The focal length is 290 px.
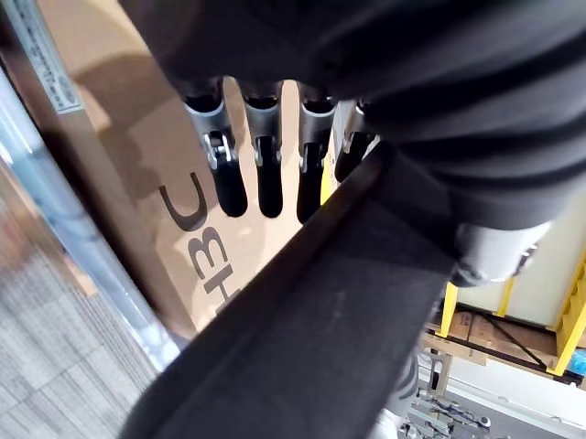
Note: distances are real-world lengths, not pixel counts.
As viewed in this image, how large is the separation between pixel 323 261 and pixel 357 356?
0.030 metres

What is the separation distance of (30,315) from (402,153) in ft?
2.663

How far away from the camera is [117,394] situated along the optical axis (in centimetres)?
79.6

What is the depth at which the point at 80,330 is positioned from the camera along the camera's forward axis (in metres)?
0.688

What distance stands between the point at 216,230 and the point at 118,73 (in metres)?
0.146

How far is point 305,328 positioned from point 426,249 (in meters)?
0.049

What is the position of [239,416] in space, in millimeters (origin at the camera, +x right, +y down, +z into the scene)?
(-13, 40, 64)

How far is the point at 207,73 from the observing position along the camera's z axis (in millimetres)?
81

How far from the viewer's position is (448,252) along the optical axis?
0.312 ft

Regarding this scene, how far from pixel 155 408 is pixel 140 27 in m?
0.091

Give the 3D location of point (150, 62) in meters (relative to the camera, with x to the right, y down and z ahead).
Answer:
(-0.103, -0.120, 0.199)

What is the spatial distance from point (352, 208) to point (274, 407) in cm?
6.6

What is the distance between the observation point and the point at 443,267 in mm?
94

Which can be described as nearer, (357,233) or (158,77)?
(357,233)

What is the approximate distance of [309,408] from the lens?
2.62 inches

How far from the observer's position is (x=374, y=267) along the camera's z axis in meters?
0.093

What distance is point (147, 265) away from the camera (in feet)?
0.870

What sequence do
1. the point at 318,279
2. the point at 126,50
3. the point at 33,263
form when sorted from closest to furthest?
the point at 318,279 → the point at 126,50 → the point at 33,263

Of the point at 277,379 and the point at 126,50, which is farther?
the point at 126,50

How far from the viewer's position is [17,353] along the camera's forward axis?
59.7 centimetres

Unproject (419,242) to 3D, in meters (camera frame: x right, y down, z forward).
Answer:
(0.040, 0.002, 0.097)

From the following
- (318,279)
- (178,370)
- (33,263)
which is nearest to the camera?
(178,370)

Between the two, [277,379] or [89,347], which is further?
[89,347]
